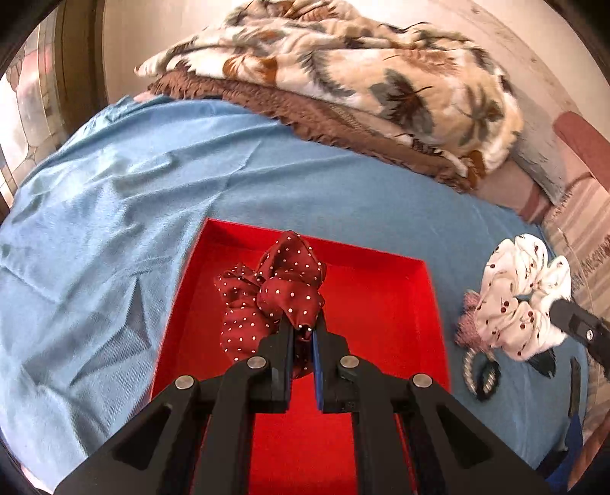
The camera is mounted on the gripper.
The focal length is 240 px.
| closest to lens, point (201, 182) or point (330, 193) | point (201, 182) |
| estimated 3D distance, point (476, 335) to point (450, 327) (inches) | 1.5 |
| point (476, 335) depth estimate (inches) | 7.8 |
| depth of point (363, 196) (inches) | 13.2 |
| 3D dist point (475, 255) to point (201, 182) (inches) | 17.4 |
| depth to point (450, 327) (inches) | 9.1 |
